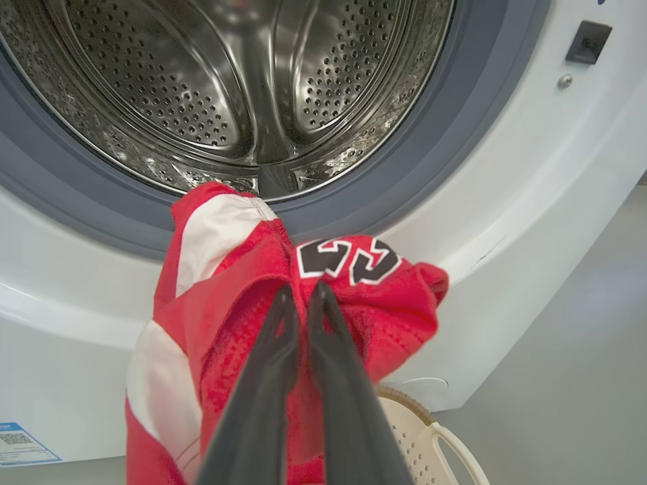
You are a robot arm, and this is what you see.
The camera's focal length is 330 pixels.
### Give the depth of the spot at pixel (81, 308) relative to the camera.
22.2 centimeters

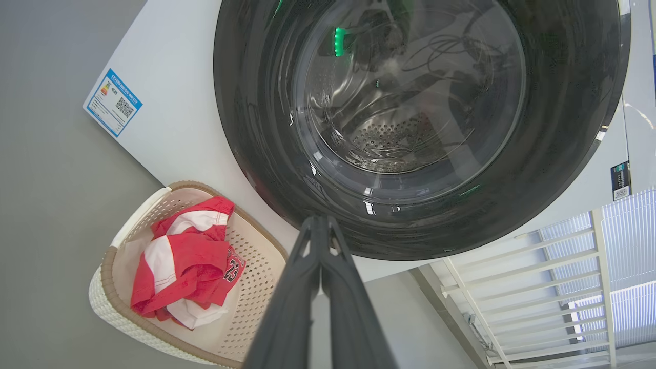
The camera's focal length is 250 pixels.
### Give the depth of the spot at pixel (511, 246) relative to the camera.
115.5 centimeters

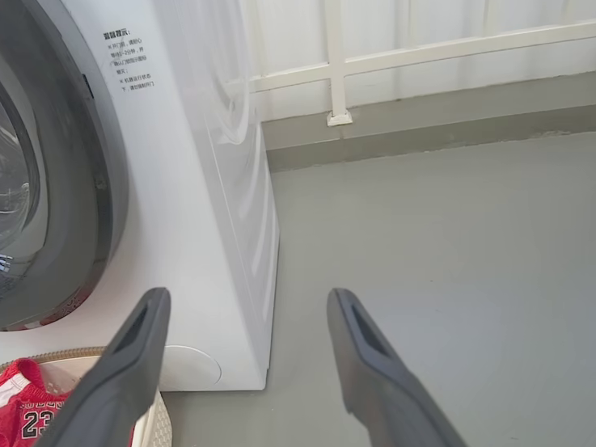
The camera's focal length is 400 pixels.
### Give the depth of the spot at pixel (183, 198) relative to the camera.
35.6 centimeters

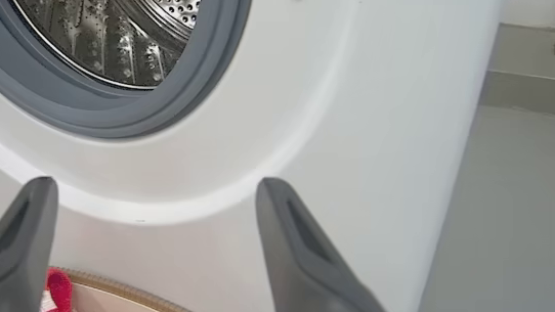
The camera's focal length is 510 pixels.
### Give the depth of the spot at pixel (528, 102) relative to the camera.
94.1 centimeters

